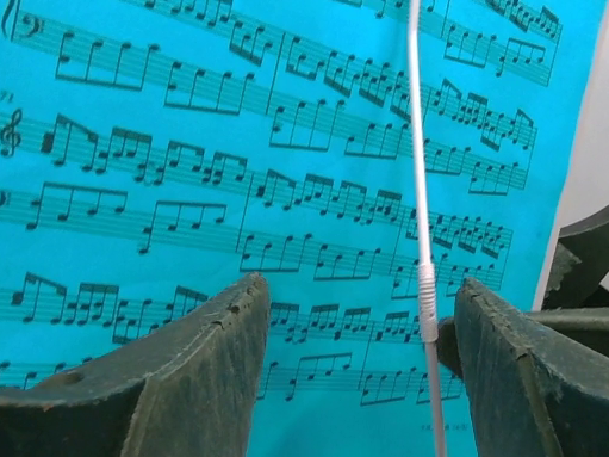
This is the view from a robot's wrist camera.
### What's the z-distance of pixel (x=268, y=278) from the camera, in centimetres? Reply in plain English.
From the viewpoint of this photo, pixel (x=268, y=278) is 16 centimetres away.

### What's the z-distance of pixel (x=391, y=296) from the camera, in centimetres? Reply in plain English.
From the viewpoint of this photo, pixel (x=391, y=296) is 17 centimetres away.

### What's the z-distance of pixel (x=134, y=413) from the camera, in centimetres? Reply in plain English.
From the viewpoint of this photo, pixel (x=134, y=413) is 7 centimetres away.

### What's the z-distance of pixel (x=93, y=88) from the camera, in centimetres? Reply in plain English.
From the viewpoint of this photo, pixel (x=93, y=88) is 13 centimetres away.

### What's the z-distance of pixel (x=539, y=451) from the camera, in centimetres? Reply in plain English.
From the viewpoint of this photo, pixel (x=539, y=451) is 7 centimetres away.

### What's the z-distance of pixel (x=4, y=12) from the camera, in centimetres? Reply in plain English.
From the viewpoint of this photo, pixel (x=4, y=12) is 12 centimetres away.

